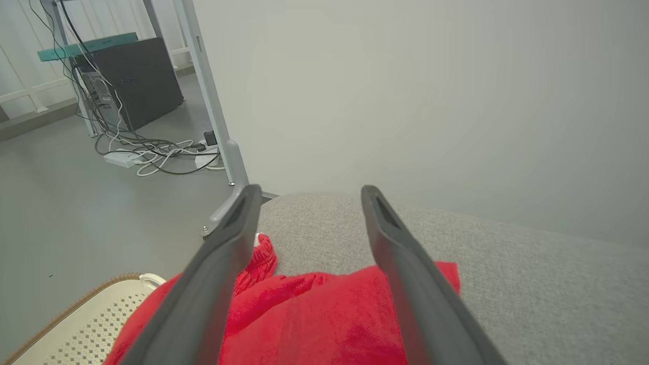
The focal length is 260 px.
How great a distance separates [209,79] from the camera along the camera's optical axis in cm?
64.8

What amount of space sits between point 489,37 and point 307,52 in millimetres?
308

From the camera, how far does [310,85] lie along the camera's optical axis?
0.532 metres

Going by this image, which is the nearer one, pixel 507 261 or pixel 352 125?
pixel 507 261

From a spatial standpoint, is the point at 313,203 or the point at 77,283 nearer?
the point at 313,203

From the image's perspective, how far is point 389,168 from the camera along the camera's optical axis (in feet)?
1.827

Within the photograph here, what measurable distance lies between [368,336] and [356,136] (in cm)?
46.9

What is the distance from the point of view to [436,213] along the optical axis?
278 millimetres

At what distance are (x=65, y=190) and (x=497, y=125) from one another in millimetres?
1621

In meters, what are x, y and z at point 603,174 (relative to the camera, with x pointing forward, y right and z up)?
(0.395, 0.443, 0.013)

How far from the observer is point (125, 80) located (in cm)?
136.7

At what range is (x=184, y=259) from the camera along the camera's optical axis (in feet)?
2.346

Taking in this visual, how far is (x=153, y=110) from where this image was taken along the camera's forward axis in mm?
1554

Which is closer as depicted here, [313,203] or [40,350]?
[313,203]

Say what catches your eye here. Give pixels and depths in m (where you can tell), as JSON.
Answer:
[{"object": "grey desk leg", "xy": [213, 124]}, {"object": "white perforated basket", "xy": [76, 331], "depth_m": 0.436}, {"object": "dark computer case", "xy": [134, 81], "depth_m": 1.420}]

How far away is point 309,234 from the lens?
25.8 cm

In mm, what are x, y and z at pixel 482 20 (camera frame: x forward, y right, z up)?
(360, 229, 234)

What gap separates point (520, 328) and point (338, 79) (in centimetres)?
45.8
